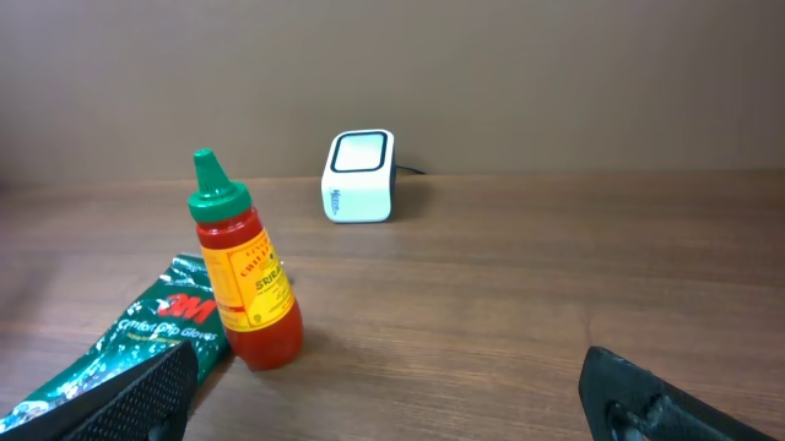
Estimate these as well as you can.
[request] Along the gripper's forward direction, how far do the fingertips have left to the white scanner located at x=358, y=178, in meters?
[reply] Approx. 0.41 m
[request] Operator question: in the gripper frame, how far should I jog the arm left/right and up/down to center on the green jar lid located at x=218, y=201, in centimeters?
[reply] Left 11 cm; down 3 cm
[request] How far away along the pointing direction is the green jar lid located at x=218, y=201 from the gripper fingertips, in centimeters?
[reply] Approx. 17 cm
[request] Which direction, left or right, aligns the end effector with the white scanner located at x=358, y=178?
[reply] Left
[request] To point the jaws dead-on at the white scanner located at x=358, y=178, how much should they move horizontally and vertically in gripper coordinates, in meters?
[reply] Left 0.04 m; down 0.09 m
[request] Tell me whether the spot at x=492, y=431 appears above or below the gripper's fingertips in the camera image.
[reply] Below
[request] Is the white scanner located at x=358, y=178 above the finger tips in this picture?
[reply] Yes
